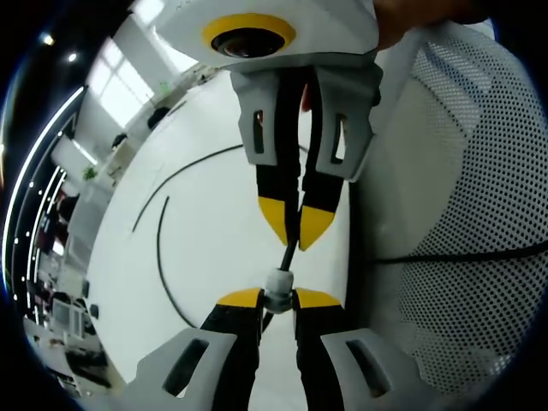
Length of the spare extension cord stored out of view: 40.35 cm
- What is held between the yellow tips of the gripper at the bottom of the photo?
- A small whitish-grey fitting
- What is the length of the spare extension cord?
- The spare extension cord is 40.35 cm long.
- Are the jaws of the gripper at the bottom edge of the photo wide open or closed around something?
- The gripper is closed around something.
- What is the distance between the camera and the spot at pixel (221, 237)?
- About 10.9 inches.
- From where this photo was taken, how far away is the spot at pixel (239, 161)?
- The camera is 14.0 inches from the spot at pixel (239, 161).
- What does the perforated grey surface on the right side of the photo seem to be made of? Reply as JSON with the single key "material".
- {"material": "mesh fabric"}
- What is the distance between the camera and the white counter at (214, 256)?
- Depth: 10.4 inches.
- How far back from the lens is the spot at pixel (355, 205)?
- It's roughly 8.7 inches from the lens.
